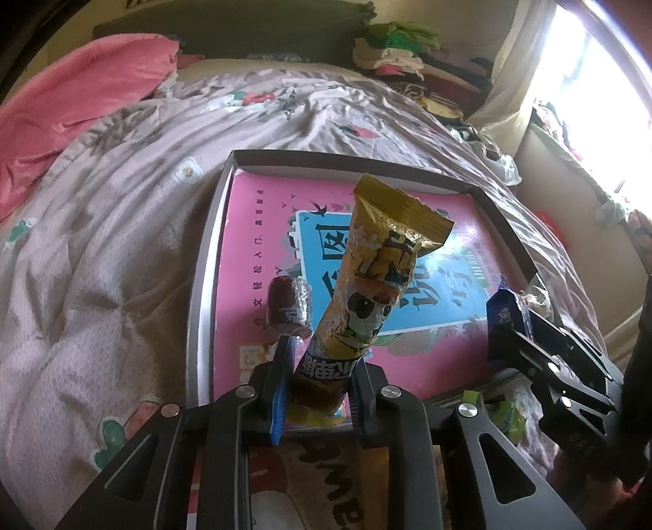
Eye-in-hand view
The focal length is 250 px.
(1) Give me the depth of the spot at (459, 160). [cm] Tell me briefly.
Solution: Around 39.9 cm.
(2) Give me the depth of the spot at (162, 318). [cm] Tell me briefly.
Solution: Around 12.6 cm.
(3) Give me the depth of the spot at (491, 328). [cm] Tell me briefly.
Solution: Around 13.5 cm.
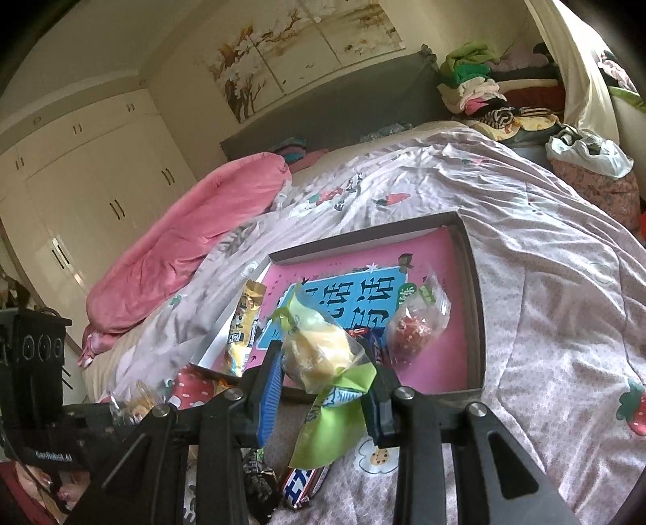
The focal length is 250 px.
(4) Give me the depth of the spot at (122, 234). [cm] Tell me briefly.
Solution: Around 182.1 cm.
(5) Give me the depth of the spot at (233, 217). [cm] Tell me briefly.
Solution: Around 81.8 cm.
(6) Give me the depth of the spot at (235, 237). [cm] Tell me briefly.
Solution: Around 67.1 cm.
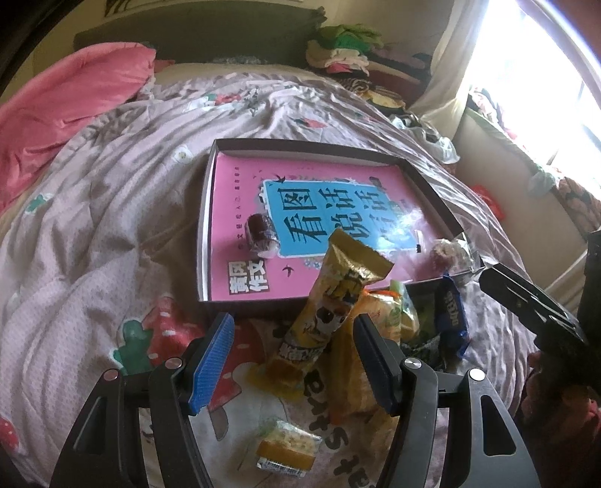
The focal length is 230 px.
(7) Give me the depth of the spot at (420, 211). [cm] Tell me briefly.
Solution: Around 29.0 cm.
(8) Give me the depth of the spot at (135, 134). [cm] Tell me briefly.
Solution: Around 28.5 cm.
(9) Give me the depth of the spot at (193, 386). [cm] Tell me briefly.
Solution: Around 6.4 cm.
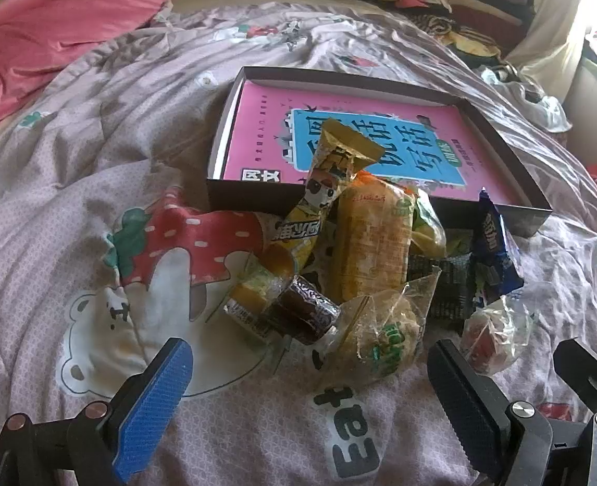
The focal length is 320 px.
(10) Give me the depth of the spot at (129, 90). [cm] Tell me briefly.
Solution: Around 30.9 cm.
(11) Give me the depth of the spot at (62, 399). [cm] Tell me briefly.
Solution: Around 13.3 cm.
(12) Give me the depth of the spot at (297, 328). [cm] Tell me briefly.
Solution: Around 14.5 cm.
